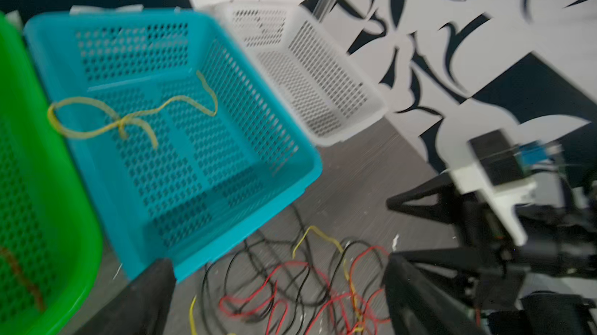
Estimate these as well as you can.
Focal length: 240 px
1. Tapping the green basket at 15,203 on its left edge sends it which way, away from the centre or toward the centre of the image?
toward the centre
2. Splitting the photo down the middle, which half would be safe to throw away if the part of the blue basket at 180,198 is needed, right or left?
right
